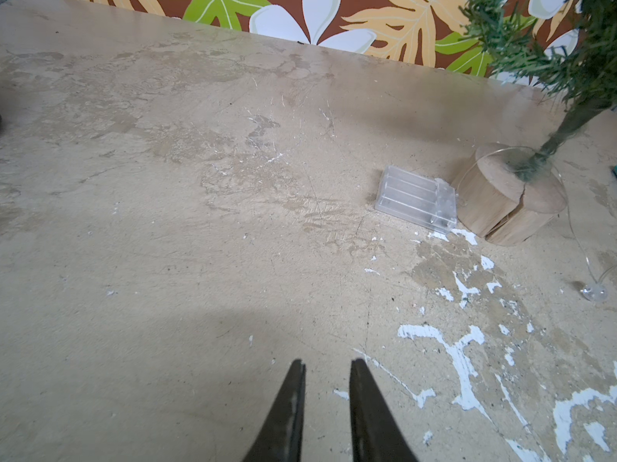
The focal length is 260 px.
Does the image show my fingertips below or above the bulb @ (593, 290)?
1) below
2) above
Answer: 1
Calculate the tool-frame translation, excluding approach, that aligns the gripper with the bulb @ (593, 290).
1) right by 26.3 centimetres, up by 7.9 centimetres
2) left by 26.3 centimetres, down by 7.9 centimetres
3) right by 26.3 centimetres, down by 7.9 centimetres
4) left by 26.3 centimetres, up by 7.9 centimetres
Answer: 3
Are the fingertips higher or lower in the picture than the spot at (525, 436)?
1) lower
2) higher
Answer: 2
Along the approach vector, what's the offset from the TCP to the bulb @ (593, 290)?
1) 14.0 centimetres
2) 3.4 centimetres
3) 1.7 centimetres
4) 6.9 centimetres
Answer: 1
